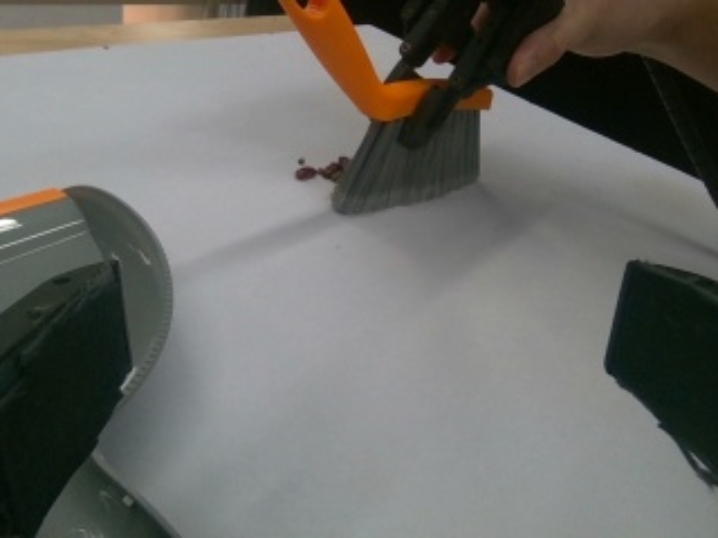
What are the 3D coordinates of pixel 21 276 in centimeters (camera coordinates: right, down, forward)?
(-14.2, 0.3, 19.2)

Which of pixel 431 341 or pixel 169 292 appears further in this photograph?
pixel 431 341

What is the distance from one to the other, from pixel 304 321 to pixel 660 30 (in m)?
0.280

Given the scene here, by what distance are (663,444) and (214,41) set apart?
1.597 feet

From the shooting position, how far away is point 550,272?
321 millimetres

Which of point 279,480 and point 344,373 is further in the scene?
point 344,373

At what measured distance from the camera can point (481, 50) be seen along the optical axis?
27.5 cm

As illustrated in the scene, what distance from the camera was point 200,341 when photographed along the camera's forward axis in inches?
7.84

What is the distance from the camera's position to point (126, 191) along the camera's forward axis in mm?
258

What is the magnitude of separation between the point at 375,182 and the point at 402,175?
0.077 feet

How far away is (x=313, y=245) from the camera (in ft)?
0.887

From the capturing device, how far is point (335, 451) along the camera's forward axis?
181 mm

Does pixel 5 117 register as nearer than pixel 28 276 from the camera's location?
No

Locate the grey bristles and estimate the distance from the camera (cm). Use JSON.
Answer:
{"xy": [413, 162], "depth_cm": 32.6}

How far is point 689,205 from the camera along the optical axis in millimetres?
483

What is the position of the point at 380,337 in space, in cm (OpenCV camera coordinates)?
(0.9, 3.2, 23.3)

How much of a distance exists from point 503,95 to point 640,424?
1.535ft

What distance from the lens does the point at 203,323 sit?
0.676 feet
